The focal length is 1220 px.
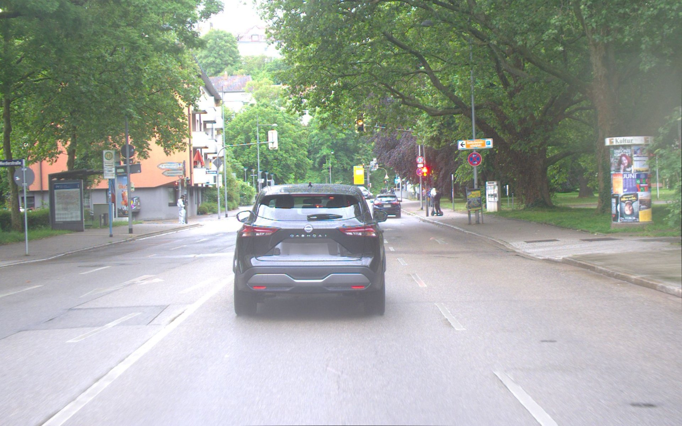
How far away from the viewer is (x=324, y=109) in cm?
6432

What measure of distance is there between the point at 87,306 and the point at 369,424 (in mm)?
9241

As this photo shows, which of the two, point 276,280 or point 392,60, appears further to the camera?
point 392,60

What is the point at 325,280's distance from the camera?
44.6 ft

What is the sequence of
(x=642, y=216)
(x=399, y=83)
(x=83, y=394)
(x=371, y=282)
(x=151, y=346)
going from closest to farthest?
1. (x=83, y=394)
2. (x=151, y=346)
3. (x=371, y=282)
4. (x=642, y=216)
5. (x=399, y=83)

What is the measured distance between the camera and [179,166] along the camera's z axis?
74639 millimetres

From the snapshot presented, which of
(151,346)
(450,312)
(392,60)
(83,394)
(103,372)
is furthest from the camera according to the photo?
(392,60)

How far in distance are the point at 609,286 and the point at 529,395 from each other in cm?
972

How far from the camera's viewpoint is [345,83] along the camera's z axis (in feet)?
212

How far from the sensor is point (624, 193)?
3685 cm

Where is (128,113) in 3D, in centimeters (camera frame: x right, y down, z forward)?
(-892, -401, 5172)

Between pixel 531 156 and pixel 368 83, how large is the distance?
9.41 meters

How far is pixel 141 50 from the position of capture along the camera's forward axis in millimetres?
43871

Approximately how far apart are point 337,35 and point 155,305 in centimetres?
3480

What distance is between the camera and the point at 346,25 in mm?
49387

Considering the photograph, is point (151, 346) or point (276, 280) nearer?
point (151, 346)

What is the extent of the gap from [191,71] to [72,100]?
7464 mm

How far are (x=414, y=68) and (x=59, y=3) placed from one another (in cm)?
3188

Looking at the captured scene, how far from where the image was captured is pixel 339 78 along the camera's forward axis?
2500 inches

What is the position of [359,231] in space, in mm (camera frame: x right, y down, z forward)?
(233, 261, 13677)

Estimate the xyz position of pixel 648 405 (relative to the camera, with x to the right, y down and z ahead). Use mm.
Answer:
(2214, 1399, 8715)

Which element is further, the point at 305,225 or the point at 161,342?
the point at 305,225

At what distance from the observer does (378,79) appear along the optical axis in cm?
6473
